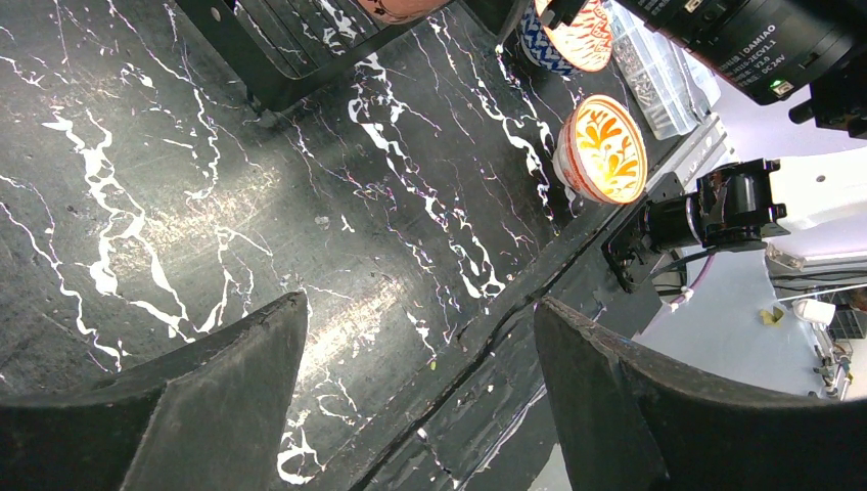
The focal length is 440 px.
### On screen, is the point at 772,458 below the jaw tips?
Yes.

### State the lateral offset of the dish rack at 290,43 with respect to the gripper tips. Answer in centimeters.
10.4 centimeters left to line up with the dish rack at 290,43.

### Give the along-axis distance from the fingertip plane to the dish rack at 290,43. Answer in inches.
About 10.4 inches along the axis.

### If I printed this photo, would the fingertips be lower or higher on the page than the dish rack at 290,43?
The fingertips are lower in the photo.

